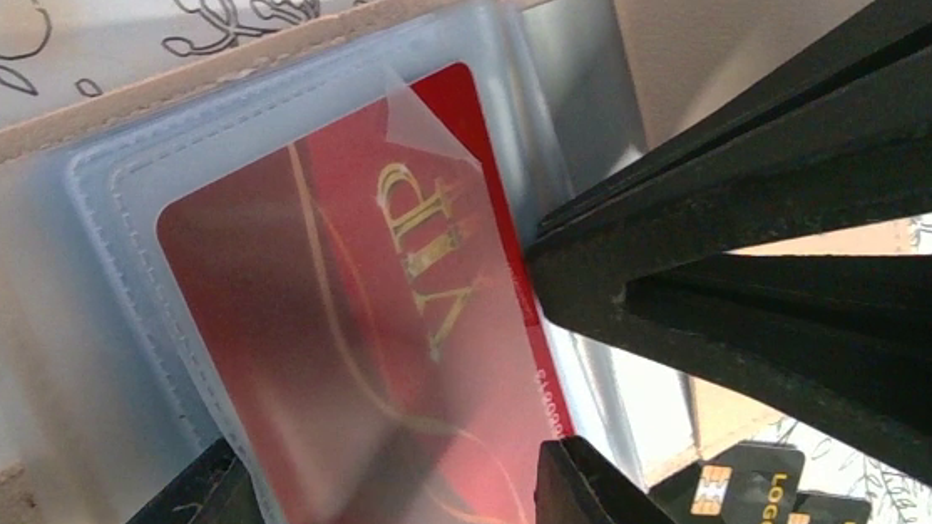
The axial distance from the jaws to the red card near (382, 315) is 1.5 cm.
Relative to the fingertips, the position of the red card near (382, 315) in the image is higher.
